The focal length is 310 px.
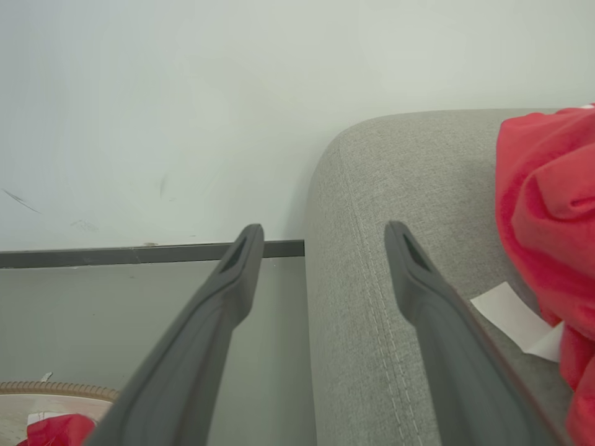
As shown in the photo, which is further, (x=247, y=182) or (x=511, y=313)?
(x=247, y=182)

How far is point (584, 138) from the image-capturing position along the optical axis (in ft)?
0.388

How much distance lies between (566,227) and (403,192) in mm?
132

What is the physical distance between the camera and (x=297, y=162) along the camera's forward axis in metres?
0.480

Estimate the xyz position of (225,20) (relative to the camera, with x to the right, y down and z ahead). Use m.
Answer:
(-0.083, -0.235, 0.350)

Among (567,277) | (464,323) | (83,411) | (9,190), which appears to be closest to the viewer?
(464,323)

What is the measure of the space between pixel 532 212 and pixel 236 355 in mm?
472

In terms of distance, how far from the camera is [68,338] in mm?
512

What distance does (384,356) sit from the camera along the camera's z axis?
0.520 feet

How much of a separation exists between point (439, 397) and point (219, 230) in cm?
54.8

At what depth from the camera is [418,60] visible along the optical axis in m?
0.377

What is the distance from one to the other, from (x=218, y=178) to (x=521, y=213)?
0.444 meters

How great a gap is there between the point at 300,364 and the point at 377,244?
343mm

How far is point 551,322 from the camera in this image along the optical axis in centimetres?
13.1

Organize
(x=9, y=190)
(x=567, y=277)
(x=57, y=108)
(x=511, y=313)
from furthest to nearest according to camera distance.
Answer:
(x=9, y=190), (x=57, y=108), (x=511, y=313), (x=567, y=277)

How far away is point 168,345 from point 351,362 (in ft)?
0.461

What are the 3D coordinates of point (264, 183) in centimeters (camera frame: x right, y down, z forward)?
(-5.4, -6.6, 50.6)

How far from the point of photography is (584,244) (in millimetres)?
92

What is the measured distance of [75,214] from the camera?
21.44 inches

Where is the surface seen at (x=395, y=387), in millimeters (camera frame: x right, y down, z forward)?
(48, 80, 146)

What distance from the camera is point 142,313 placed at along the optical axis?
54.5 centimetres

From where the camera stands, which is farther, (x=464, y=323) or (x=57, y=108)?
(x=57, y=108)

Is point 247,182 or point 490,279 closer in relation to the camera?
point 490,279
